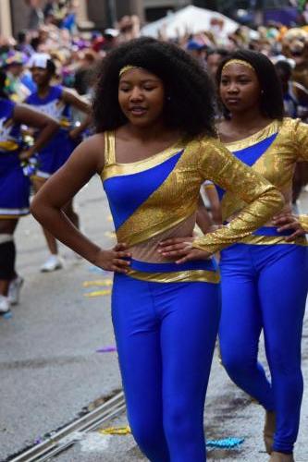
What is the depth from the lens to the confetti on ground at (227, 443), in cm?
566.0
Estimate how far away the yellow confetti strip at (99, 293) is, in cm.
1023.0
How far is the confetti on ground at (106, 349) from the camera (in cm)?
806.2
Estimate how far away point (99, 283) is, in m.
10.703
